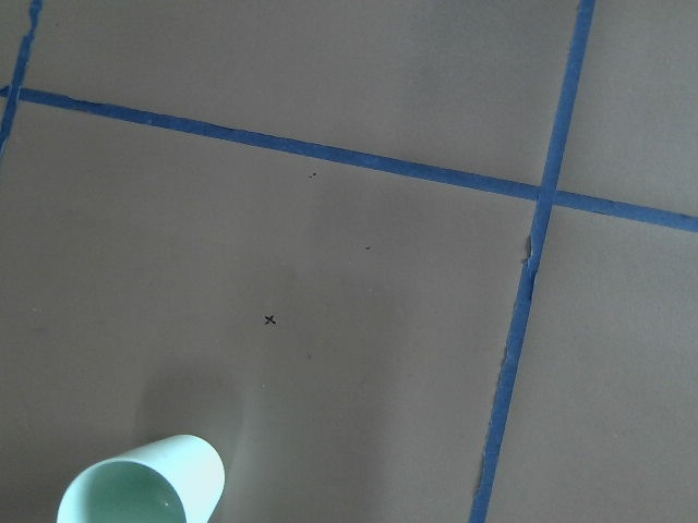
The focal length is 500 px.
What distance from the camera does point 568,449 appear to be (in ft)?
1.07

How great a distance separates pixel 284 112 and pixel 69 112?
0.541ft

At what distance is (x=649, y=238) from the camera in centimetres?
32.9

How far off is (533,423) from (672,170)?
7.45 inches

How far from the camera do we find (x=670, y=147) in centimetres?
33.1

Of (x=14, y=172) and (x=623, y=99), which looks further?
(x=14, y=172)

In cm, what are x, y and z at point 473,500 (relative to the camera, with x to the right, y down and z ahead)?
(8.1, 15.8, 33.1)

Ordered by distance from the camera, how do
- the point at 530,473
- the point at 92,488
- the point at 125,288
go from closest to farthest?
the point at 92,488 → the point at 530,473 → the point at 125,288

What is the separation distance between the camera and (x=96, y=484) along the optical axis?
0.29 m

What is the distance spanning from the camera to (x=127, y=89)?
37.4cm

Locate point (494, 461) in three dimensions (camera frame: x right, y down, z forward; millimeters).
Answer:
(95, 133, 331)

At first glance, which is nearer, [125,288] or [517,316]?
[517,316]

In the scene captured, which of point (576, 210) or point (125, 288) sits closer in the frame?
point (576, 210)

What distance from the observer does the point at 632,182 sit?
1.089 ft

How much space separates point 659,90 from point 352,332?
0.26 meters

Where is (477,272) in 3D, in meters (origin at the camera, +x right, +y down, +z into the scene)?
(0.085, 0.009, 0.339)

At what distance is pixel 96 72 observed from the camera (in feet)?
1.24

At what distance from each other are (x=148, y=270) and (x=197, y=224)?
0.05 m

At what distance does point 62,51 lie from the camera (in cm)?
38.2

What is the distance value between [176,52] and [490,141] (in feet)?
0.78

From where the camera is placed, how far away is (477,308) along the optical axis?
13.29 inches

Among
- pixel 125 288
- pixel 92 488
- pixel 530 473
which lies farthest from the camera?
pixel 125 288

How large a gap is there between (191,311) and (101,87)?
0.595 feet
